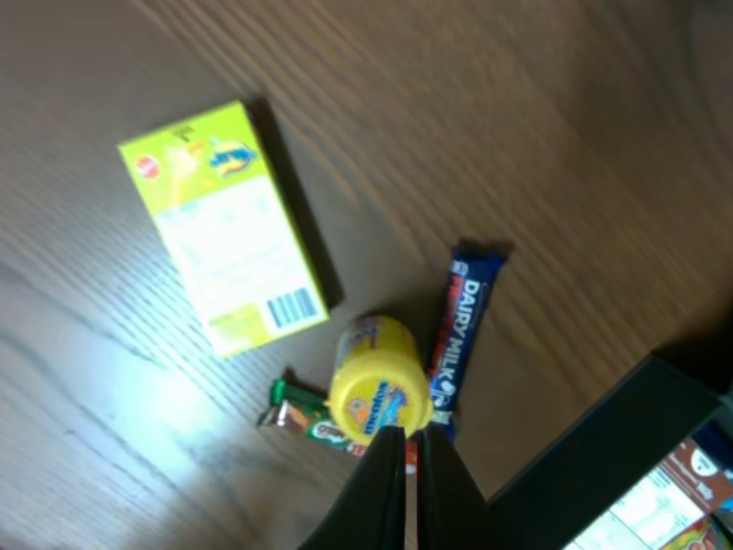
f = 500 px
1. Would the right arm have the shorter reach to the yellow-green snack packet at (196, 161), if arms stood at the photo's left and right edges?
no
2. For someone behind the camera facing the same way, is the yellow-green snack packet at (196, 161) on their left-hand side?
yes
